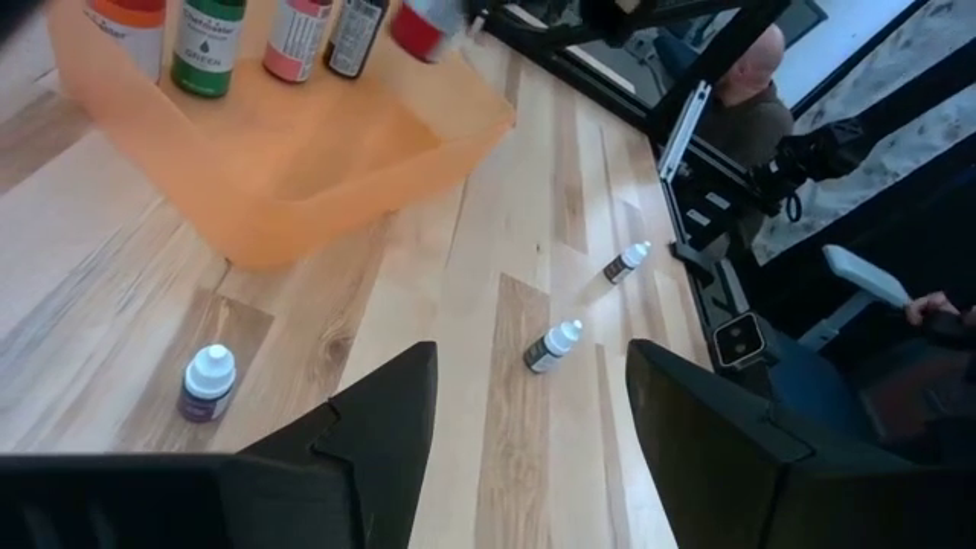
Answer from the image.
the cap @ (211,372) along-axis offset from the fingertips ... 2.9 inches.
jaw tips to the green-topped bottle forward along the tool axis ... 9.1 inches.
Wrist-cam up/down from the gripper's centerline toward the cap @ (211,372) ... Down.
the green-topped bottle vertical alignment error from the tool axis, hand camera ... 3.8 inches up.
